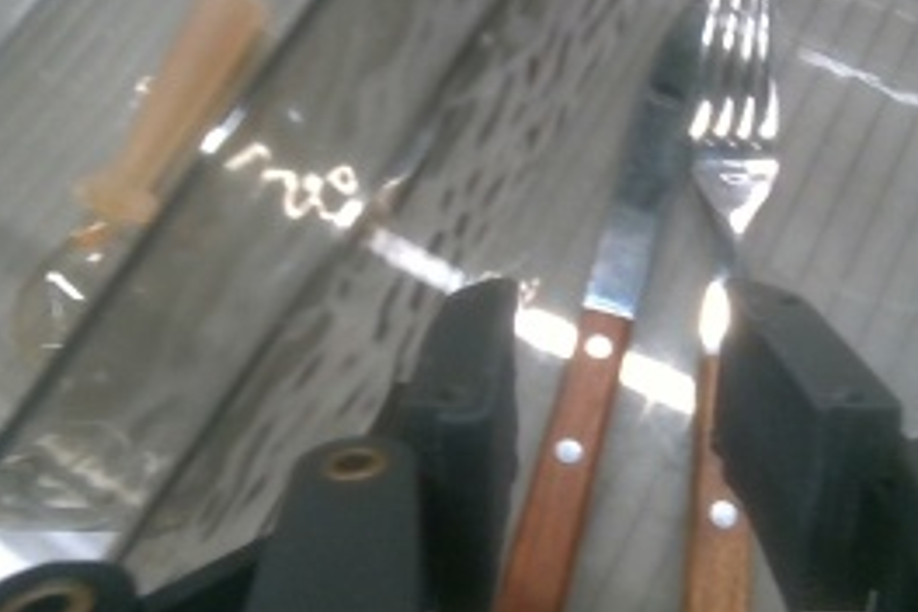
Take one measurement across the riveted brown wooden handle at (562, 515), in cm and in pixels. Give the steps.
True size ≈ 1.4 cm
Edges: (526, 505), (583, 521)
Size in pixels = √((583 - 526)² + (521 - 505)²) = 59 px
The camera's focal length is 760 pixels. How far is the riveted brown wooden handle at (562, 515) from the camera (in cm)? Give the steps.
Distance from the camera = focal length · true size / size in pixels = 760 · 1.4 / 59 = 18.0 cm
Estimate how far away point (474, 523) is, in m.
0.076
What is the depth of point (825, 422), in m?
0.072
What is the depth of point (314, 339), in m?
0.144
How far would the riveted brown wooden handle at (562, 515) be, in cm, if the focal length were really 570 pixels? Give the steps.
Distance from the camera = focal length · true size / size in pixels = 570 · 1.4 / 59 = 13.5 cm
